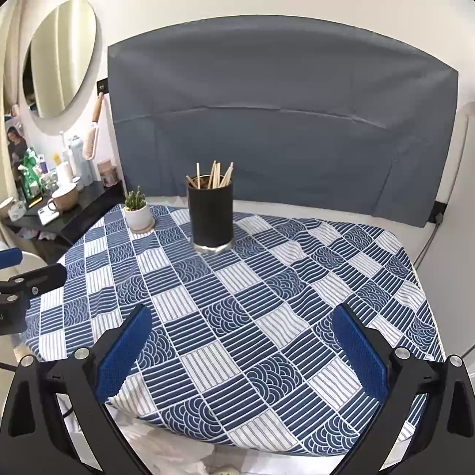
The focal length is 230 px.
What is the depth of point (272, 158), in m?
0.640
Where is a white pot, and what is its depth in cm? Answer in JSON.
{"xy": [139, 220], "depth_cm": 59.2}
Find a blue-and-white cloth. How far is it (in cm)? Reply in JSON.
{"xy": [242, 361], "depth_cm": 32.9}
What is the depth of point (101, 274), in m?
0.476
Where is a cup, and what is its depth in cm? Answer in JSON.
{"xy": [64, 198], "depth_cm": 58.1}
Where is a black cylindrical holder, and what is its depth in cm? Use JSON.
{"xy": [210, 206], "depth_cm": 48.2}
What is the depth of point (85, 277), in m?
0.466
